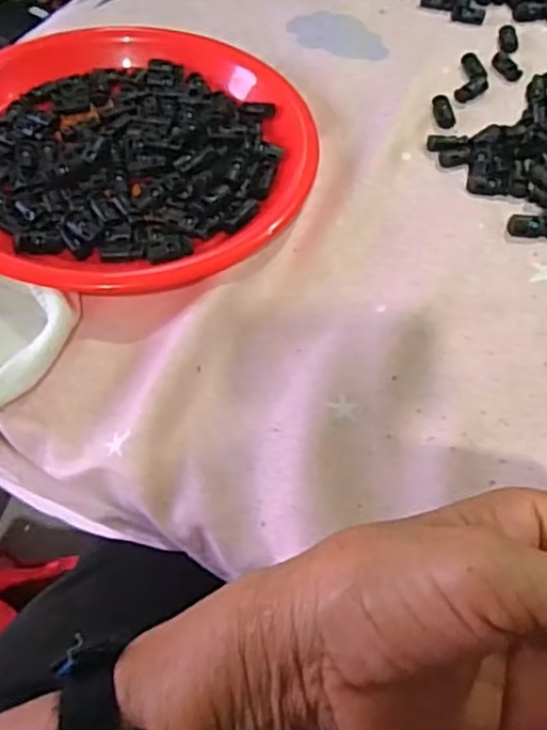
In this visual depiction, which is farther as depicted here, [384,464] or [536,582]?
[384,464]

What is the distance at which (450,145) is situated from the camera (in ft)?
1.569

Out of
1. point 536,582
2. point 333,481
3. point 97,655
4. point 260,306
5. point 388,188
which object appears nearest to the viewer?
point 536,582

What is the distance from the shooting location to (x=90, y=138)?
0.457 meters

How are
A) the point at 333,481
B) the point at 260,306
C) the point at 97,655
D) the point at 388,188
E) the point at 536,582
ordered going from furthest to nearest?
the point at 388,188, the point at 260,306, the point at 333,481, the point at 97,655, the point at 536,582

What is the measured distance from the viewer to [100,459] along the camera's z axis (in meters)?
0.353

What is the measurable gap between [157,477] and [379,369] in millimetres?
131

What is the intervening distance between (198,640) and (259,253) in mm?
254

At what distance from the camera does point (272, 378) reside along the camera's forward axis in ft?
1.250

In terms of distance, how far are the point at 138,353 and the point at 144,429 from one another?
0.178ft

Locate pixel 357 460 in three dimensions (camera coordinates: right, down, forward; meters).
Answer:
(0.041, 0.046, 0.356)

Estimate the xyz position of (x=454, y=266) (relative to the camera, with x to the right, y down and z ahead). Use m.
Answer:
(0.109, -0.060, 0.429)

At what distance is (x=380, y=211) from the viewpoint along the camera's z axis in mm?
449

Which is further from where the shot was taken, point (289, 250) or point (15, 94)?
point (15, 94)

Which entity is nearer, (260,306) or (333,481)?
(333,481)

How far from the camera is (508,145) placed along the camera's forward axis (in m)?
0.472

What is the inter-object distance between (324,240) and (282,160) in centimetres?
6.8

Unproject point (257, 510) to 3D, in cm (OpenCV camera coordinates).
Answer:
(-0.8, 6.8, 34.2)

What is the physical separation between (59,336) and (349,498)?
0.571 feet

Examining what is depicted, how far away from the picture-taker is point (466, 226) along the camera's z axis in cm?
44.5

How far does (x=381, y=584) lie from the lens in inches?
8.01

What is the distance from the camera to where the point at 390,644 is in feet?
0.663

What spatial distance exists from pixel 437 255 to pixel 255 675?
0.286 m
